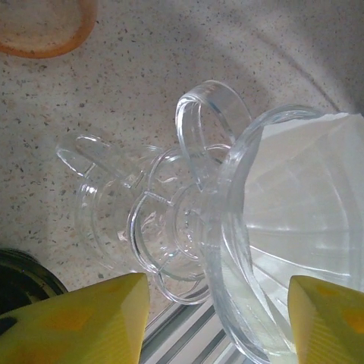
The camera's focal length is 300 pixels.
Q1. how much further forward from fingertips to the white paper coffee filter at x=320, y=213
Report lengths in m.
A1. ~0.06m.

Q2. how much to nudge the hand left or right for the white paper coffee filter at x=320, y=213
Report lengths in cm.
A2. Right: 5cm.

